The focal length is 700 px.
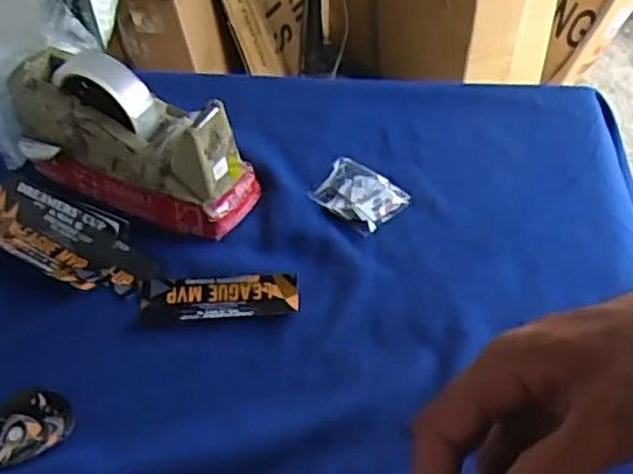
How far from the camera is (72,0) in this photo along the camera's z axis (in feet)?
2.361

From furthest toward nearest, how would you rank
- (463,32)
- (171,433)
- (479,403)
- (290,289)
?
(463,32) → (290,289) → (171,433) → (479,403)

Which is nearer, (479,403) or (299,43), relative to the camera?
(479,403)

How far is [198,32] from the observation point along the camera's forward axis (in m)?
1.414

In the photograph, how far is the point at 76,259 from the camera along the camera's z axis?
0.576m

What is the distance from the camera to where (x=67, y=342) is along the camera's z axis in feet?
1.727

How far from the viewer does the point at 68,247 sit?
59.0 centimetres

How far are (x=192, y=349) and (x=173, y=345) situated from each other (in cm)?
1.6

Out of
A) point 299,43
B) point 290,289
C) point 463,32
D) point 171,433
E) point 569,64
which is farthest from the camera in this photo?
point 569,64

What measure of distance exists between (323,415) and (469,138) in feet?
1.015

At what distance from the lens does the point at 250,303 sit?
0.544 m

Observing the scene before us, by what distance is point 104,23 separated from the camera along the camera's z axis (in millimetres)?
804

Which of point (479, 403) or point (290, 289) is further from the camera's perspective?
point (290, 289)

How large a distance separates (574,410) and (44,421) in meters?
0.356

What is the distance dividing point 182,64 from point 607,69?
1.631 metres

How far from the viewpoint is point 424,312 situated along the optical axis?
531 millimetres

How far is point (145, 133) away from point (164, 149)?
2.1 cm

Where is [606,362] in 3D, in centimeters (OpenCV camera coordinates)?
(11.7, 5.1, 28.5)

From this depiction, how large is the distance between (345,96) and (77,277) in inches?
12.84

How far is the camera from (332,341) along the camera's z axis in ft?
1.697

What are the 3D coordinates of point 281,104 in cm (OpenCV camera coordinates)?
(-3.6, -13.5, 70.6)

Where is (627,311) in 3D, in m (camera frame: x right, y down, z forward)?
(0.130, 0.031, 0.297)
